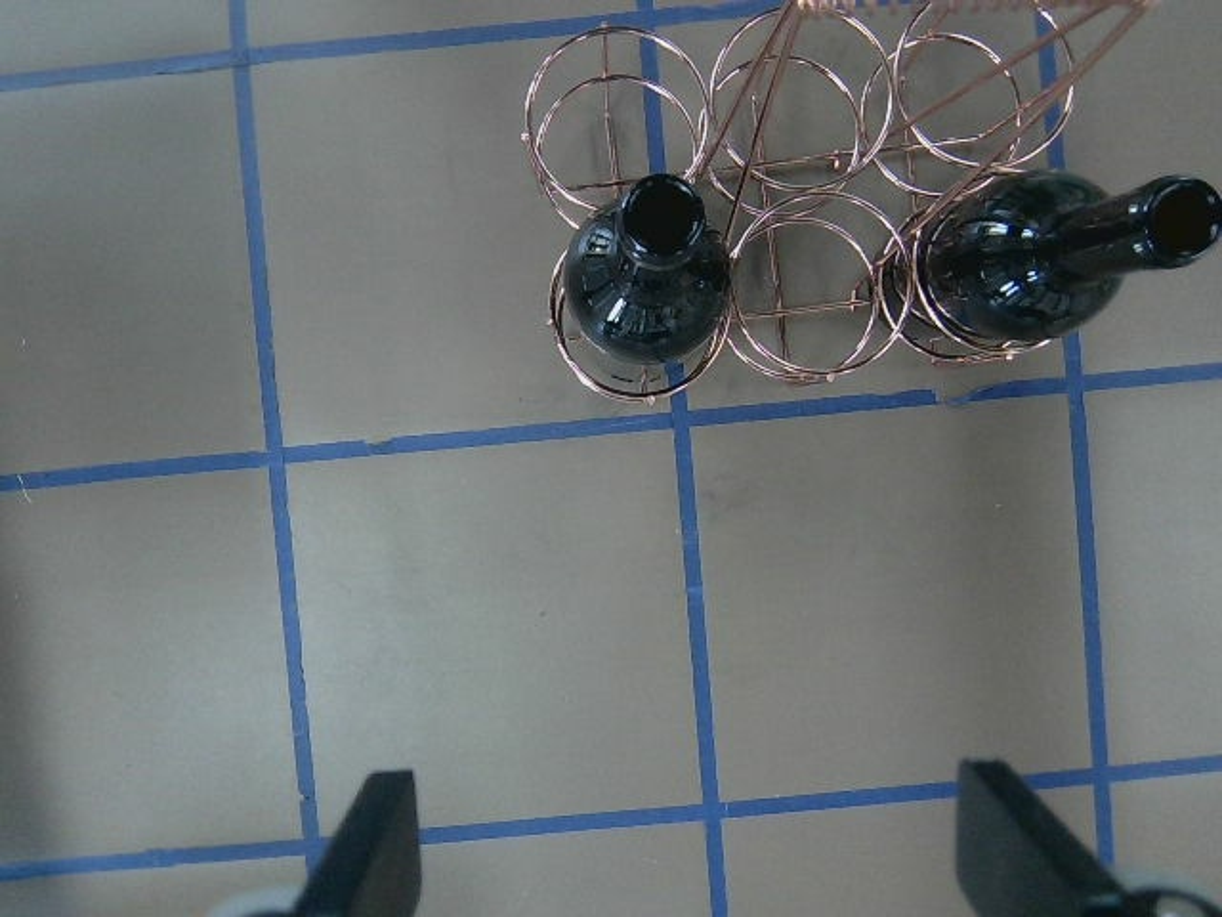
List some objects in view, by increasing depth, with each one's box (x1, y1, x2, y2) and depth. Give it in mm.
1. dark glass bottle: [563, 174, 729, 365]; 326 mm
2. dark glass bottle: [916, 172, 1222, 342]; 345 mm
3. copper wire bottle rack: [521, 0, 1155, 401]; 520 mm

